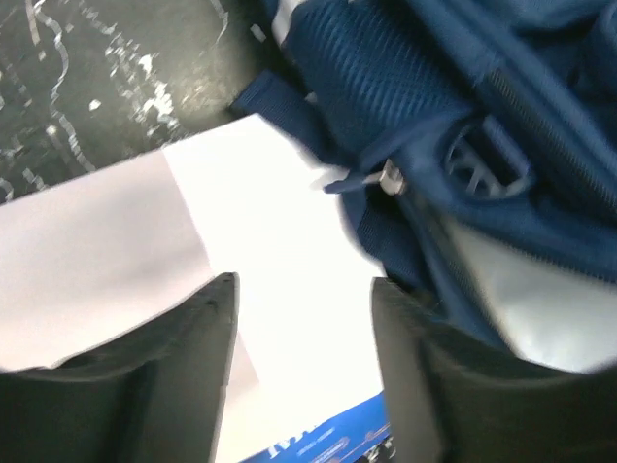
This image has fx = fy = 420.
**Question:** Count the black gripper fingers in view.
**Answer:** two

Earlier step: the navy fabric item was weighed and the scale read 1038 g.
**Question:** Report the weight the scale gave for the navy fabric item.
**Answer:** 1038 g

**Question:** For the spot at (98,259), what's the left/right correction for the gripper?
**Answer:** left 0.100 m

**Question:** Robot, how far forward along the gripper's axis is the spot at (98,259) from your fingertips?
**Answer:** 0.038 m

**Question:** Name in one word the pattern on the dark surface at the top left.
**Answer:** marbled

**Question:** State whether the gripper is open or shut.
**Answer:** open

